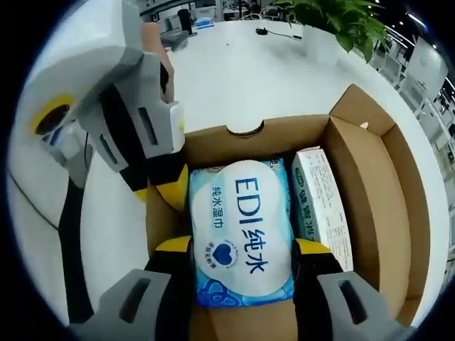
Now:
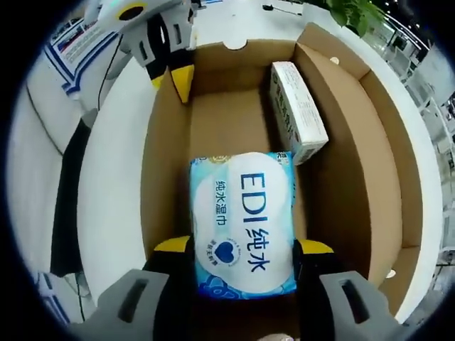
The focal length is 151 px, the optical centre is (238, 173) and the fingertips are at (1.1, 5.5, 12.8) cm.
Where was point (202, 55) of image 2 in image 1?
[196, 143]
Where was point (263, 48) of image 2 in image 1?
[284, 130]
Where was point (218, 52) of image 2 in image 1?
[220, 139]
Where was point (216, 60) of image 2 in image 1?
[217, 147]
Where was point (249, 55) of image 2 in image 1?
[264, 140]
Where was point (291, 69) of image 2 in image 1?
[320, 162]
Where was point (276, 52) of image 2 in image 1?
[301, 133]
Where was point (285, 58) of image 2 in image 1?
[312, 140]
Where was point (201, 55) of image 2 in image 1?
[195, 144]
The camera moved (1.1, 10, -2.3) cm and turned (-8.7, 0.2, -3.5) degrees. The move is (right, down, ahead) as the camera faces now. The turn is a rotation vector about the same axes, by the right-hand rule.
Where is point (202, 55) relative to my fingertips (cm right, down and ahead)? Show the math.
Match in image 1: (196, 143)
Lens distortion: too large to triangulate
Depth ≈ 13.5 cm
Right of the camera ≈ -4.4 cm
Down from the camera ≈ -14.2 cm
Offset = (right, down, depth) − fingertips = (-4.4, -14.2, 13.5) − (1.1, 5.5, 12.8) = (-5.5, -19.7, 0.7) cm
If I closed now, would that point be between the fingertips? no
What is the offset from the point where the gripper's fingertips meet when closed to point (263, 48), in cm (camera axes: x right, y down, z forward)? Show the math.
Match in image 1: (284, 130)
Lens distortion: too large to triangulate
Depth ≈ 13.3 cm
Right of the camera ≈ 3.0 cm
Down from the camera ≈ -15.0 cm
Offset = (right, down, depth) − fingertips = (3.0, -15.0, 13.3) − (1.1, 5.5, 12.8) = (1.9, -20.5, 0.5) cm
If I closed now, would that point be between the fingertips? no
